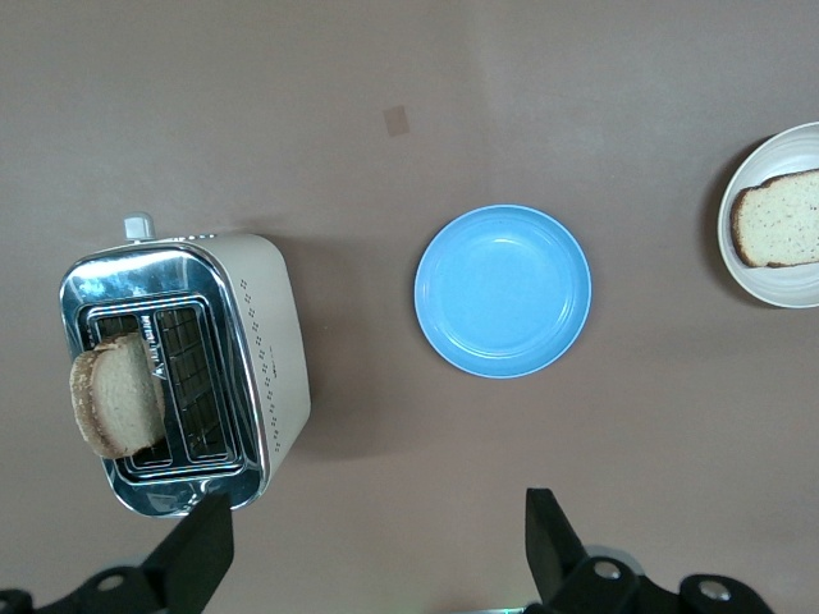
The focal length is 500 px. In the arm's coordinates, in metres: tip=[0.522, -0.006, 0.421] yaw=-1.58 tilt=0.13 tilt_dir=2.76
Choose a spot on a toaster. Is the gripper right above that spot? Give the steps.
Toaster: pixel (193, 371)
Going straight down, the gripper lands at: (422, 290)
Error right in the picture ≈ -0.209 m
Error up in the picture ≈ -0.051 m
Picture right, in the arm's axes = (cos(yaw), sin(yaw)) = (cos(-1.58), sin(-1.58)) = (-0.009, -1.000)
Picture up, in the arm's axes = (-sin(yaw), cos(yaw)) = (1.000, -0.009)
Move = error right × picture right + error up × picture up = -0.209 × (-0.009, -1.000) + (-0.051) × (1.000, -0.009) = (-0.049, 0.209) m
Goal = tip + move = (0.522, -0.006) + (-0.049, 0.209) = (0.473, 0.203) m
Length of the move = √((-0.049)² + 0.209²) = 0.215 m
Lined up (within 0.02 m)? 0.215 ≥ 0.02, so no
